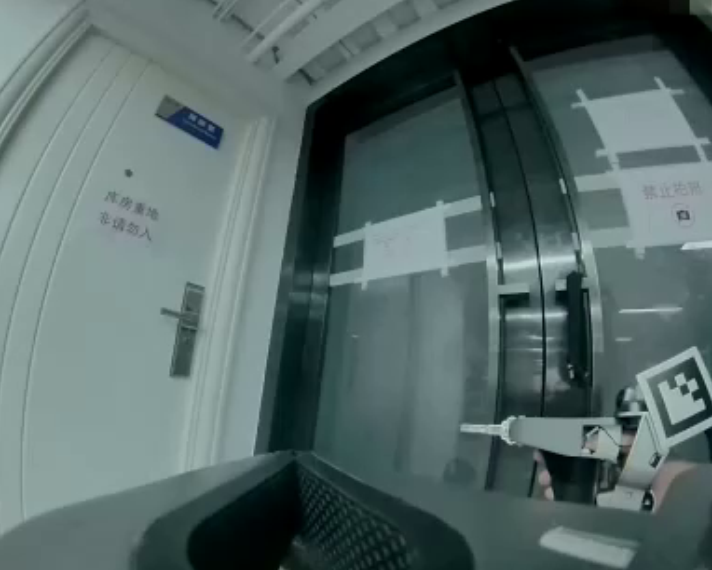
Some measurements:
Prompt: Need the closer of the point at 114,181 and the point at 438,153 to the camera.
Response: point at 114,181

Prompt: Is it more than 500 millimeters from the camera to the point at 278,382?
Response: yes

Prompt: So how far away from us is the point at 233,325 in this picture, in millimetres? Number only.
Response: 950

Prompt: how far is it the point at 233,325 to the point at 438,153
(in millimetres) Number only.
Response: 1034

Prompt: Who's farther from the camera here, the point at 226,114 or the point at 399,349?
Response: point at 226,114

